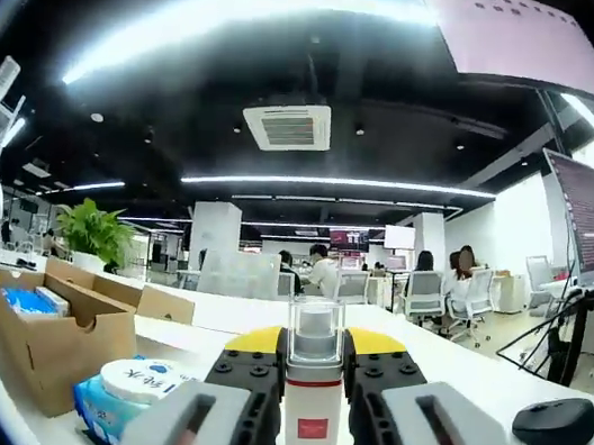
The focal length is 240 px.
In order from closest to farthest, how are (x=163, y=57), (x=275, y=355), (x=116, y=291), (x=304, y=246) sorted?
(x=275, y=355)
(x=116, y=291)
(x=163, y=57)
(x=304, y=246)

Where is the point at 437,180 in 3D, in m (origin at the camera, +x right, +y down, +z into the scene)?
(2.678, -0.817, 3.934)

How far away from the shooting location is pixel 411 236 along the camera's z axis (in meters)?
3.44

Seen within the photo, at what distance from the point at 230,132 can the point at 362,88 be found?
179.7 centimetres

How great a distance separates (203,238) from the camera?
4.96 meters

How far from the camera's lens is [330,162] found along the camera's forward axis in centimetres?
367.1

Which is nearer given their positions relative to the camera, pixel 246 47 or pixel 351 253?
pixel 246 47

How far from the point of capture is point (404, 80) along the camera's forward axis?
77.12 inches

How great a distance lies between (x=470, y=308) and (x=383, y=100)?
257.2cm

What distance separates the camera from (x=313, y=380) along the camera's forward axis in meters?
0.09

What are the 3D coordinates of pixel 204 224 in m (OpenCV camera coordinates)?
(-2.083, 0.036, 5.040)

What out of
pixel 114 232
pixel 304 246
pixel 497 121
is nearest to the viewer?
pixel 114 232

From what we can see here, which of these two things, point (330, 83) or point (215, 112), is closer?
point (330, 83)

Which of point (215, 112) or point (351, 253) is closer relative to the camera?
point (215, 112)

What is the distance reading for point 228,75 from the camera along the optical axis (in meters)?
2.02

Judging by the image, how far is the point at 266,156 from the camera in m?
3.57

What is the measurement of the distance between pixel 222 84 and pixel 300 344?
8.765ft

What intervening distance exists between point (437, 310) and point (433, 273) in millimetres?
462

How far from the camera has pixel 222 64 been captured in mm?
1866

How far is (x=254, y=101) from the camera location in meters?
2.41

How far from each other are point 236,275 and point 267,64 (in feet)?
6.33

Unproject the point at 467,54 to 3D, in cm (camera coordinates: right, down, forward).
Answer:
(34.4, -34.7, 29.5)

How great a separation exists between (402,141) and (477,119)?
3.865ft
